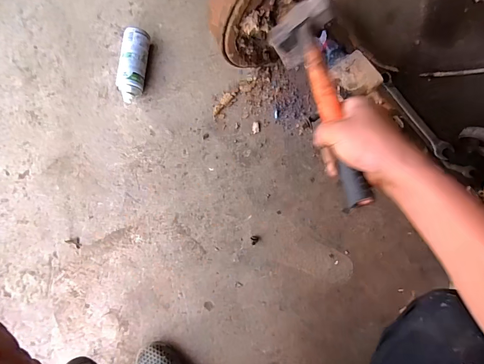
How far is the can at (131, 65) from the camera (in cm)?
81.4
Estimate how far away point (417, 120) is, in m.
0.74
